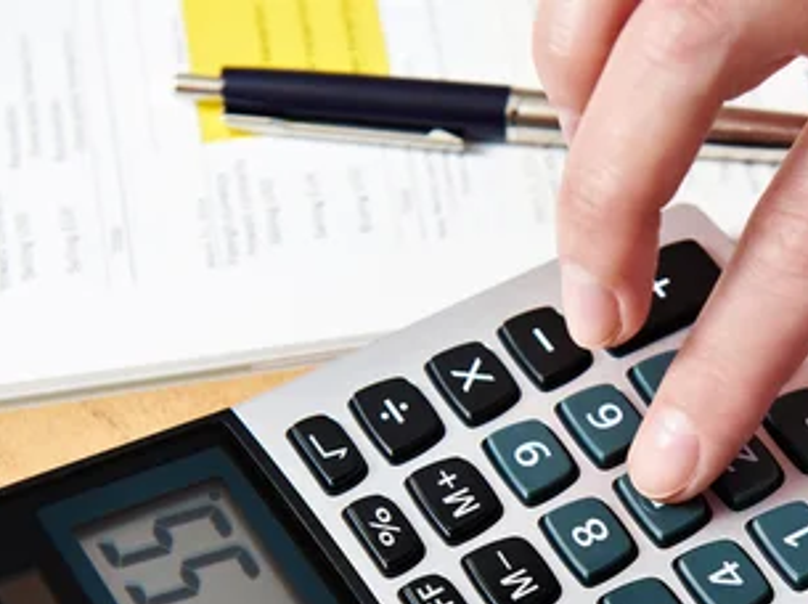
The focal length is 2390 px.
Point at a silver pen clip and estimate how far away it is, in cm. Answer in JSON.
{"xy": [345, 133], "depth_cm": 41.5}
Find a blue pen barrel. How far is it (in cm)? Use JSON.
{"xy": [369, 101], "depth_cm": 41.3}
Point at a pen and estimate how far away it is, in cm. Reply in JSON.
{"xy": [446, 115], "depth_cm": 41.3}
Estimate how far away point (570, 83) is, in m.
0.36
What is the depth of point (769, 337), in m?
0.35
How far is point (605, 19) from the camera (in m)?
0.35
